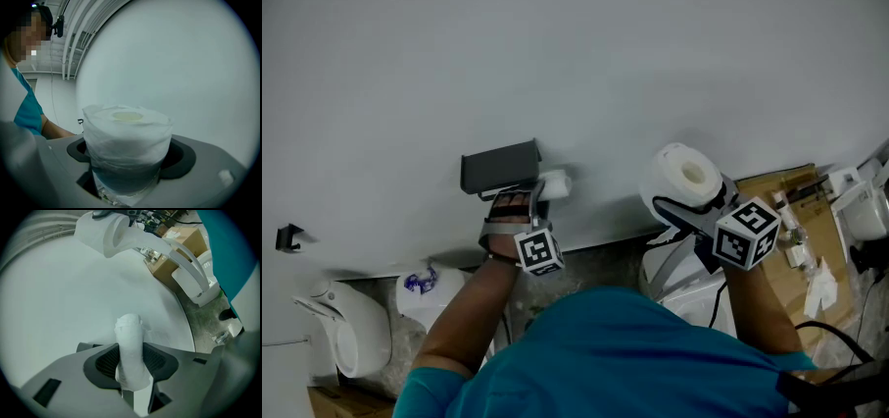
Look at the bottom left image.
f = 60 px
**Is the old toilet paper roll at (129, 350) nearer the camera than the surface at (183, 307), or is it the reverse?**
the old toilet paper roll at (129, 350)

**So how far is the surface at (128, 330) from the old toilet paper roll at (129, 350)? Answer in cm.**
3.2 cm

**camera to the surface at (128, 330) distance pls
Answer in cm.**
9.5 cm

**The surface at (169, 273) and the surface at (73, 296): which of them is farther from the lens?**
the surface at (169, 273)

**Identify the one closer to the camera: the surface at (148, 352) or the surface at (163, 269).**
the surface at (148, 352)

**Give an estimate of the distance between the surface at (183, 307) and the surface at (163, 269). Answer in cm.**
58.6 cm

